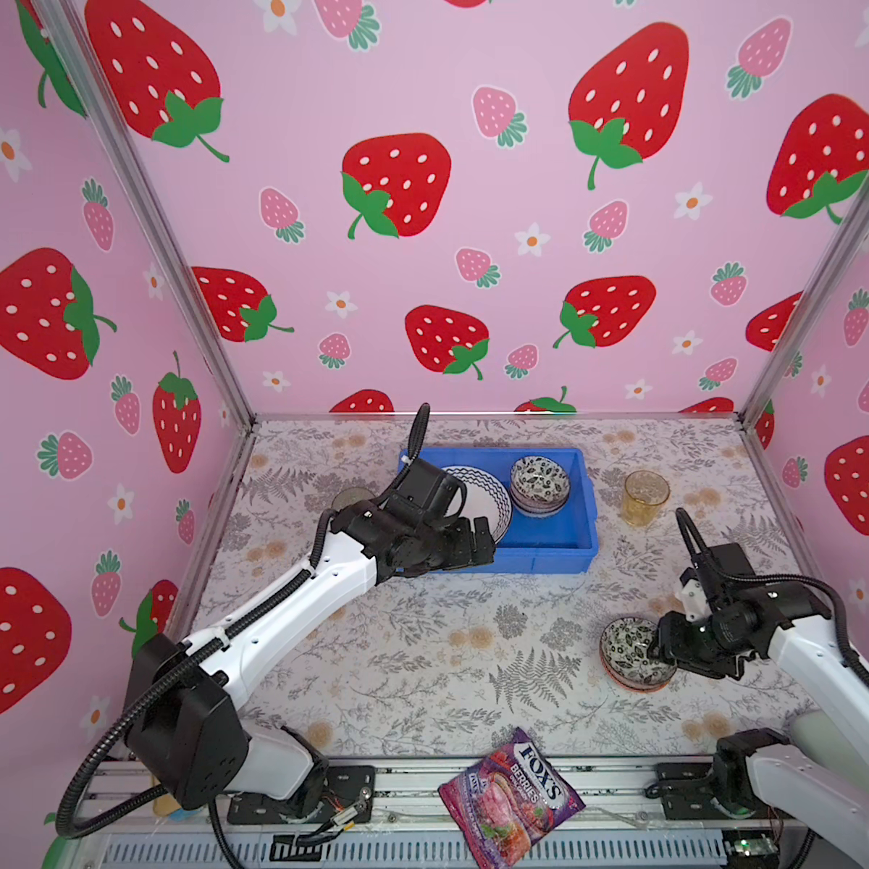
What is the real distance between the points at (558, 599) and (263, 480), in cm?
66.0
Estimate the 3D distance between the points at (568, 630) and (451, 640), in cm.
20.4
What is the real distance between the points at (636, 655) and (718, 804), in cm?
21.8
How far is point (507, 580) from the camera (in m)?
0.979
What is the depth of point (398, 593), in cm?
96.1
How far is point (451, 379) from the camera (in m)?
1.199
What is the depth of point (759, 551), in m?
1.018
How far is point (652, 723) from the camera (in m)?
0.821
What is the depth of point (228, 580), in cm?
97.9
